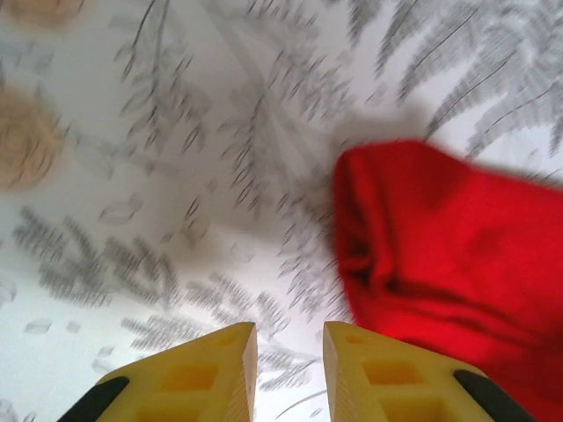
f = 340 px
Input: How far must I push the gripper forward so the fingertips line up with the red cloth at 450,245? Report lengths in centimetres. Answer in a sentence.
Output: The approach-axis offset between the TCP and the red cloth at 450,245 is 4.0 cm.
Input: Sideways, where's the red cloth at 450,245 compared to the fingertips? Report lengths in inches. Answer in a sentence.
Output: Laterally, the red cloth at 450,245 lies away from the gripper tips by 2.4 in to the right.
